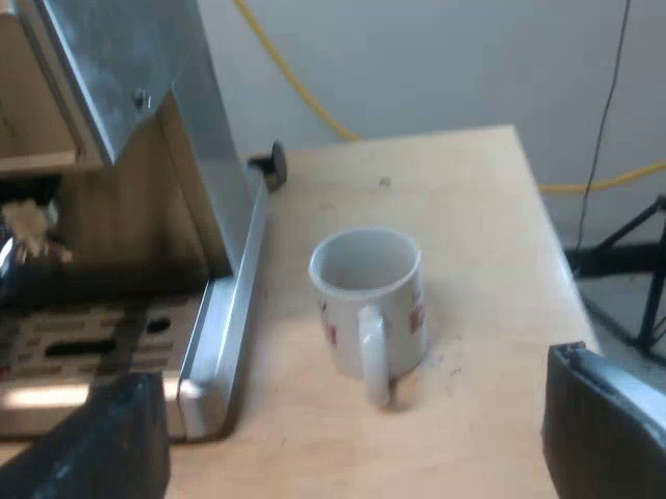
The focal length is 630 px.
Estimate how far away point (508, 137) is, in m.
0.759
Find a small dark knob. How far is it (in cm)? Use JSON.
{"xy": [272, 164], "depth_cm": 72.1}
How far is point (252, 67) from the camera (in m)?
1.258
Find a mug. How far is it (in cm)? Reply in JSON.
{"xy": [370, 295], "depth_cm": 42.9}
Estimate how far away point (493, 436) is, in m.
0.440
